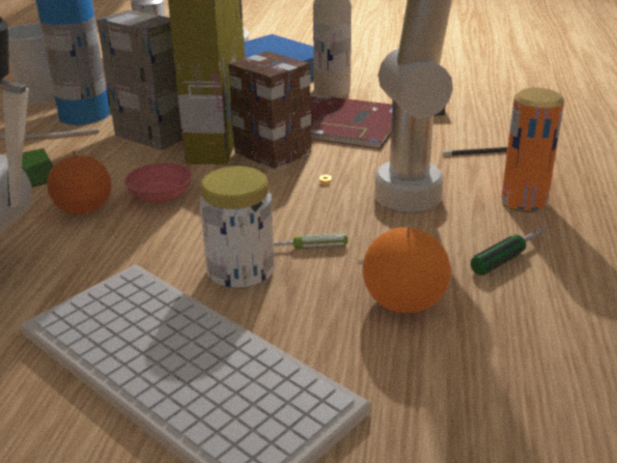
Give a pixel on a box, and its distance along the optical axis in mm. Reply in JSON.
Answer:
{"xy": [270, 108], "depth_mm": 925}

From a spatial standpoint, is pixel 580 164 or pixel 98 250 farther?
pixel 580 164

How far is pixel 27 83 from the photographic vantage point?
1170 mm

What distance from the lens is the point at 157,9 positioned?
3.965ft

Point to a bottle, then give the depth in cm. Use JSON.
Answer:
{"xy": [332, 26], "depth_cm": 113.1}

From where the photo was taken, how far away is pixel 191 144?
97.2cm

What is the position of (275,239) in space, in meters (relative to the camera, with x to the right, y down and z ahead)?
(-0.036, 0.008, 0.823)

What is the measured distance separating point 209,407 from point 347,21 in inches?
28.77

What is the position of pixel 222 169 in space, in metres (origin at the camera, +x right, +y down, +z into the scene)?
(-0.084, -0.061, 0.734)

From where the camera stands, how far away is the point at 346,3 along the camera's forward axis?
3.687ft

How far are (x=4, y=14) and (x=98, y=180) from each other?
102.2 centimetres

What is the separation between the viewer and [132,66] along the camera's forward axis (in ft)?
3.230

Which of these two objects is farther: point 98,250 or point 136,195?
point 136,195

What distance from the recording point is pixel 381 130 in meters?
1.047

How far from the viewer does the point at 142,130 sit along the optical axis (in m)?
1.031

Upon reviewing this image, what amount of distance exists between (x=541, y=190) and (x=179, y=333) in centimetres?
44.1

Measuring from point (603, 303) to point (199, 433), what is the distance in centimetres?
40.2

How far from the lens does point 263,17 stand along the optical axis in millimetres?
1596

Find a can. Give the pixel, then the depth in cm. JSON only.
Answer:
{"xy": [531, 149], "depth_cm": 82.1}
